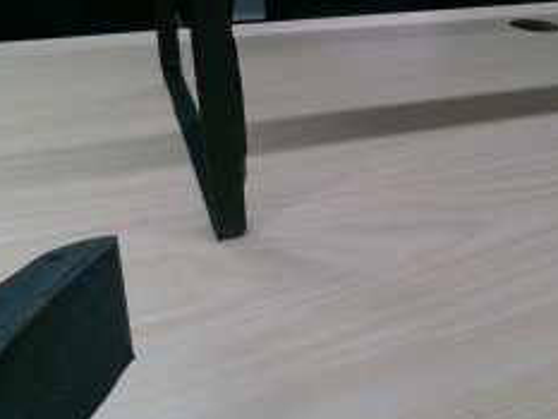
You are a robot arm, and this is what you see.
Need depth of the spot at pixel <65, 123> from the camera. I need it in centimetres. Round it. Tell me briefly.
Somewhere near 32 centimetres.
Estimate the distance between the camera and the spot at pixel <262, 322>. I need it in centimetres. Round it. Tell me briefly.
18 centimetres, roughly.
How far back from the lens is the spot at pixel <389, 319> (centimetres)? Round it. Tell me briefly.
That's 18 centimetres.
What's the range from the camera to the spot at pixel <204, 355> (centimetres)? Round it. Tell me briefly.
I'd estimate 17 centimetres.
Is the spot at pixel <187, 374> more distant from the camera than 7 centimetres?
yes
How do the spot at pixel <429, 187> and the spot at pixel <456, 372> compare, which is closer to the camera? Tell me briefly.
The closer one is the spot at pixel <456, 372>.
